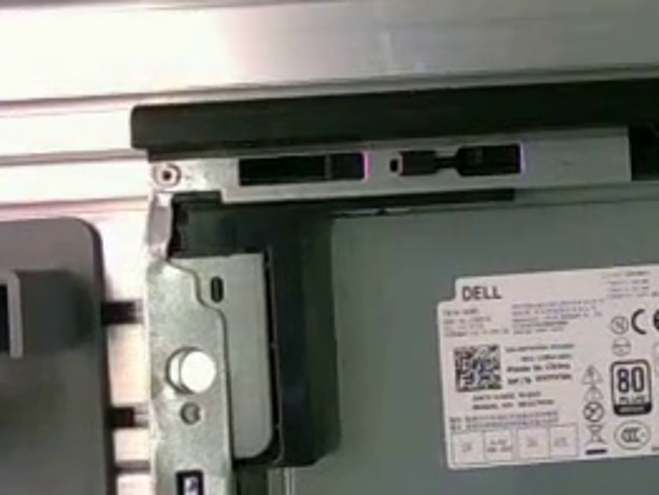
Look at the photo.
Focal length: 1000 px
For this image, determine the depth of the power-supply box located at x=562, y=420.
I'd estimate 21.6 centimetres.
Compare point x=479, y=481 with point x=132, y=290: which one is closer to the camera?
Point x=479, y=481 is the nearer one.
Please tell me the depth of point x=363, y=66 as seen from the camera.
I'd say 38.2 centimetres.
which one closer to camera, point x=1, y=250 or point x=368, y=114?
It looks like point x=368, y=114 is nearer.
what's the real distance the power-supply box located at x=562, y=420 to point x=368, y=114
I'd say 7.9 centimetres.
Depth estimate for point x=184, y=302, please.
I'd say 21.6 centimetres.
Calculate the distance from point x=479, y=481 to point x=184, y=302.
Around 7.4 centimetres, point to point.
